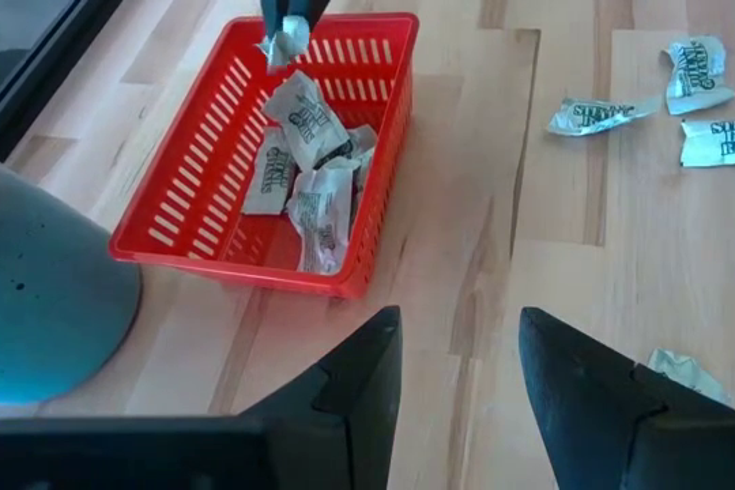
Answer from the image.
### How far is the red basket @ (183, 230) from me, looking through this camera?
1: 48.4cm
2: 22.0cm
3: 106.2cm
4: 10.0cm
2

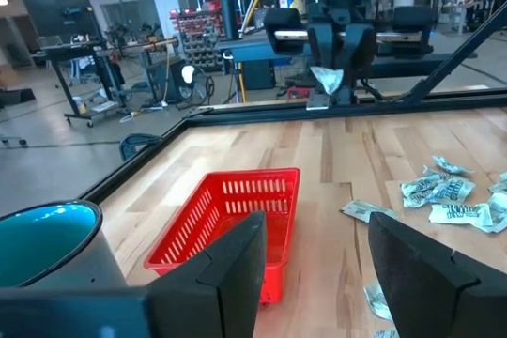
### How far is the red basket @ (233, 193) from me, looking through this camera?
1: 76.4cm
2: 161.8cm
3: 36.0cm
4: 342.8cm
3

